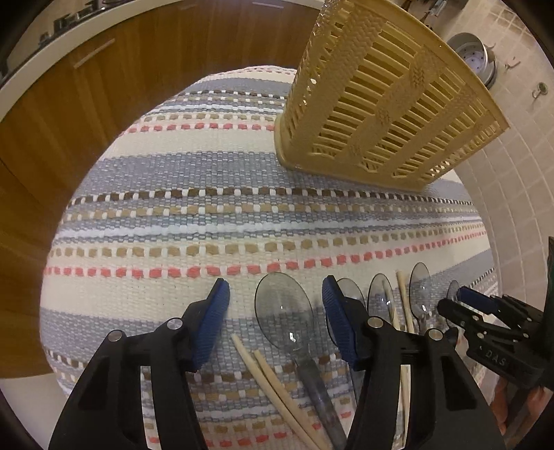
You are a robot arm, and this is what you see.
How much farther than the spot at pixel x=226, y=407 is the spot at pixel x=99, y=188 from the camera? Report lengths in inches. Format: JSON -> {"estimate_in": 1.2}
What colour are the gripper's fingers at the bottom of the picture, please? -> Black
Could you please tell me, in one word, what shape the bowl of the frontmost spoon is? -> Oval
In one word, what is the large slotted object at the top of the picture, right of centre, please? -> Basket
